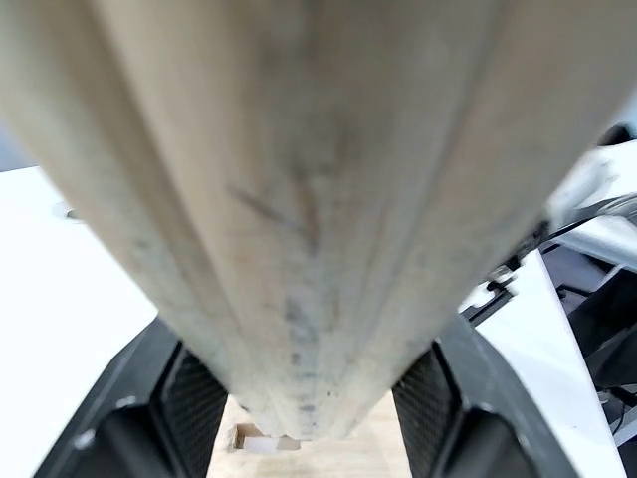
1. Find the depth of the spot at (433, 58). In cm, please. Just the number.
3.0
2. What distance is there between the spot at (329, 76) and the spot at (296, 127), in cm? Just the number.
0.6
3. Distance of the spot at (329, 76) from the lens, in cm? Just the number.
3.1
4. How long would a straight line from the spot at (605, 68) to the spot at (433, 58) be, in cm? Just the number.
1.9
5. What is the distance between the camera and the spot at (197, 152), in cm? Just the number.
3.4
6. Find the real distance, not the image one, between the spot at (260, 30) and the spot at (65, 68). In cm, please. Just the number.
2.1
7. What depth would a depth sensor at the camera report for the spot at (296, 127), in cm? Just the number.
3.3
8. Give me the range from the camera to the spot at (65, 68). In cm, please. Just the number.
3.1
